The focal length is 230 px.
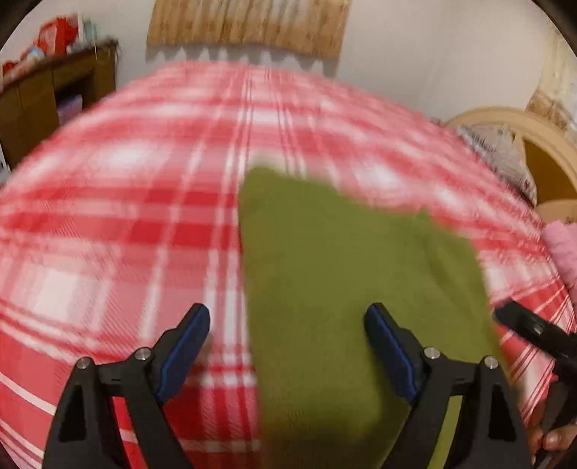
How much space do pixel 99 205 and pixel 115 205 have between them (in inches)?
0.69

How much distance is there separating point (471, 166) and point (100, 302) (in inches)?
37.74

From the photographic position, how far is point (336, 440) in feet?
0.242

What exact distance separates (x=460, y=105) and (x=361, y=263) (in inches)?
85.08

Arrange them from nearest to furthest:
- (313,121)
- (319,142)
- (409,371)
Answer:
1. (409,371)
2. (319,142)
3. (313,121)

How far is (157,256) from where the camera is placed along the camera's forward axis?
13.1 centimetres

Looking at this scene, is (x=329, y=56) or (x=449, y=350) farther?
(x=329, y=56)

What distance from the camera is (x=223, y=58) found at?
1.438 m

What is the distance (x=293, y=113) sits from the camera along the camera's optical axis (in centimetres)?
38.9

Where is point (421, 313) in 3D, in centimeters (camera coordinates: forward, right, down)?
(13.3, 9.2, 5.3)

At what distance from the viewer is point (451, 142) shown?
2.593ft

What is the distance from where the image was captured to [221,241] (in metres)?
0.152

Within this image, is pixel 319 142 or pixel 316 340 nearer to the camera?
pixel 316 340

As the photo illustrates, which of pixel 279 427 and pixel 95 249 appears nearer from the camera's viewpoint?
pixel 279 427

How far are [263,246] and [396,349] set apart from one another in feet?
0.319

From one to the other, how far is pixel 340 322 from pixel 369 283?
0.038 m

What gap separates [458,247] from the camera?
0.193 meters

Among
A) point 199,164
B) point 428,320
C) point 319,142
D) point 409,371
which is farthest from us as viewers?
point 319,142

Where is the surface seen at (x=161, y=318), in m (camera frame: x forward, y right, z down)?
(0.107, -0.069, 0.045)

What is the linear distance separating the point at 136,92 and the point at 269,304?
557 millimetres

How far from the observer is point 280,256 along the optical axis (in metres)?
0.138

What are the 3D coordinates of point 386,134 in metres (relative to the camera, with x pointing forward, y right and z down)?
(0.464, 0.225, -0.233)

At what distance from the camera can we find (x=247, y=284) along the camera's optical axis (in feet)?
0.433
